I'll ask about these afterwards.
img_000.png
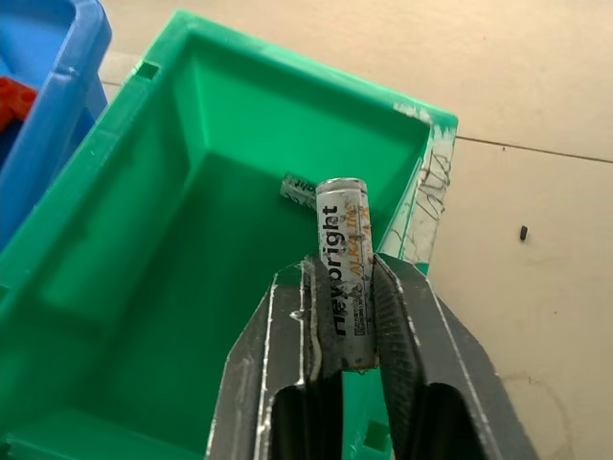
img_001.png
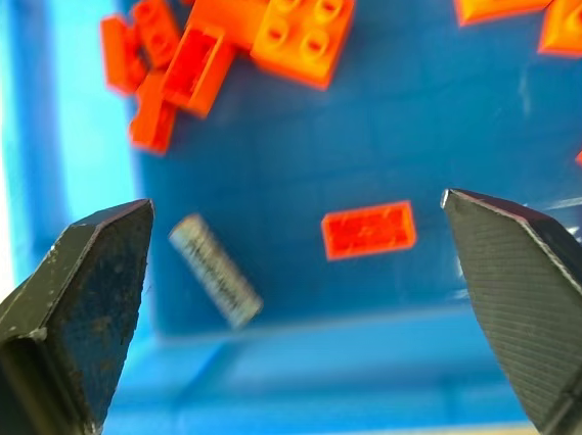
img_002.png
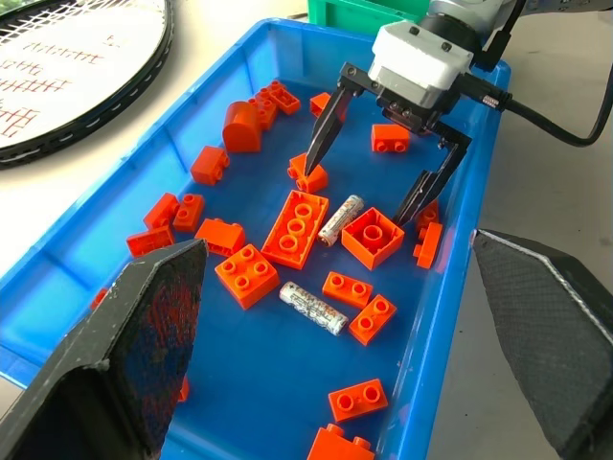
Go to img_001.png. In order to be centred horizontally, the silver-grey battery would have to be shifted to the right.
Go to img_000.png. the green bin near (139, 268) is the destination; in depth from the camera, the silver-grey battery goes farther
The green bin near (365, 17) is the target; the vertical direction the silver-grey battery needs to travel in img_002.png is up.
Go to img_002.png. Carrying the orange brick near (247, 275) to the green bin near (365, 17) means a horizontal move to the right in the frame.
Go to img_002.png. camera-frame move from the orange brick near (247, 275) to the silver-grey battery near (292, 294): 1.1 inches right, 0.4 inches down and 0.2 inches back
